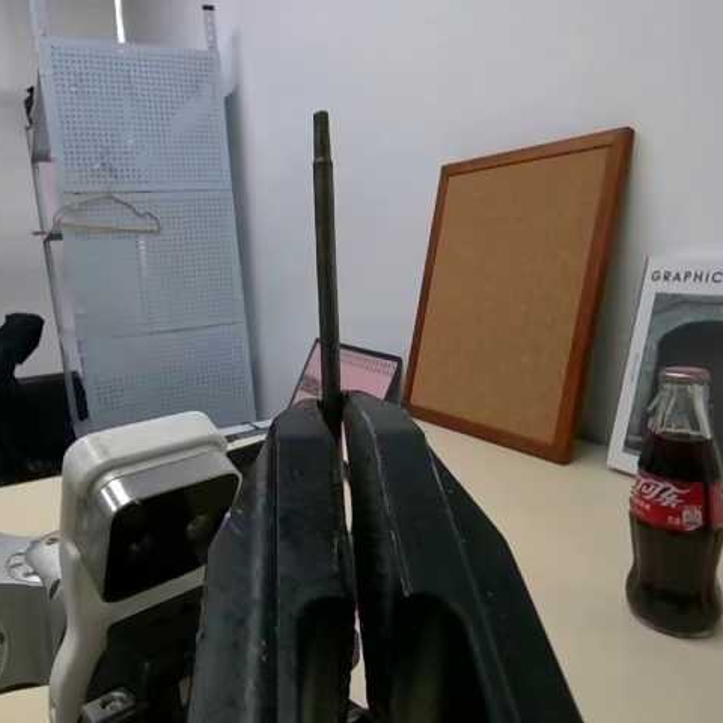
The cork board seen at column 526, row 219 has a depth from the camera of seventy-four centimetres.
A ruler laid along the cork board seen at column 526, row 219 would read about thirty-seven centimetres.
